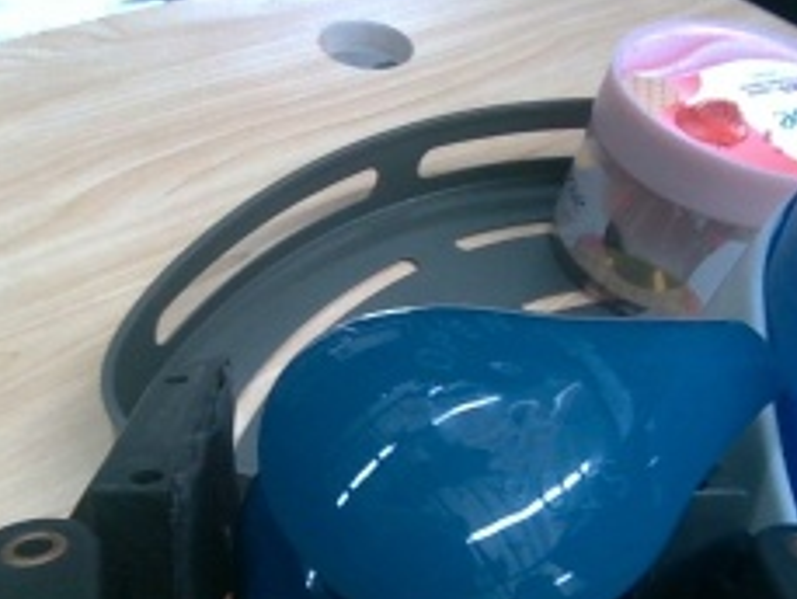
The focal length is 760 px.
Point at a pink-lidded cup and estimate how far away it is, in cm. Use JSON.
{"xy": [725, 106], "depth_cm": 24.4}
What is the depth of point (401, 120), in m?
0.353
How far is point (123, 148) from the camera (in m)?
0.322
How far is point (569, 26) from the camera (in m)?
0.425
